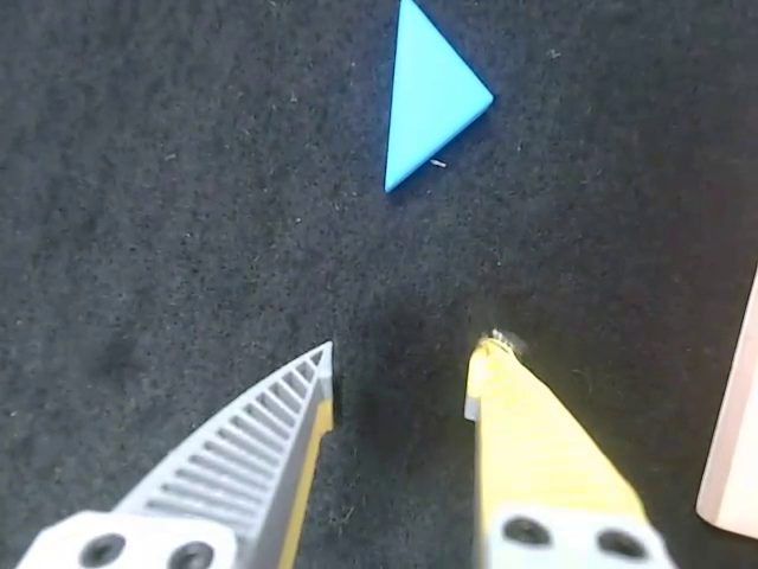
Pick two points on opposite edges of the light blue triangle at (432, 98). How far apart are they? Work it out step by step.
Physical size ≈ 2.5 cm
Opposite edges: (390, 95), (491, 104)
Size in the image = sqrt((491 - 390)^2 + (104 - 95)^2) = 101 px
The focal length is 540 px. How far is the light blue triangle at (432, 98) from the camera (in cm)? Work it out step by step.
Distance = focal length * physical size / size in the image = 540 * 2.5 / 101 = 13.4 cm
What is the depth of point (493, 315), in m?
0.142
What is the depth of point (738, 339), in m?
0.140
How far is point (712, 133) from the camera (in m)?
0.140
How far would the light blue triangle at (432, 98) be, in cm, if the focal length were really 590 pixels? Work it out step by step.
Distance = focal length * physical size / size in the image = 590 * 2.5 / 101 = 14.6 cm
